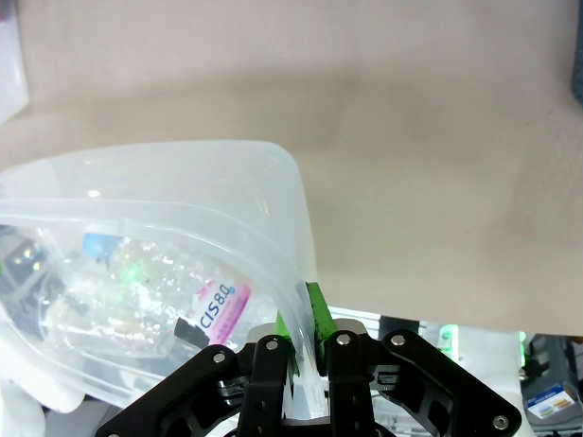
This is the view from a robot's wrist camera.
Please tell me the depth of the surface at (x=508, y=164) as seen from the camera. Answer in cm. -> 27.8
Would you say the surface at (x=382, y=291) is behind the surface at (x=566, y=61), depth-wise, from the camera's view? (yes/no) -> Yes.
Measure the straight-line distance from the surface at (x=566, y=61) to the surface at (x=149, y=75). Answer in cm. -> 41.3
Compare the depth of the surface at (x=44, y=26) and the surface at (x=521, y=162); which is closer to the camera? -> surface at (x=521, y=162)
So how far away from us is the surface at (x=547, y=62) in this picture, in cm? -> 21.6
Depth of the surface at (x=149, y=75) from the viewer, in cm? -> 32.8
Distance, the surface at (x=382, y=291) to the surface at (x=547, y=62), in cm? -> 31.4
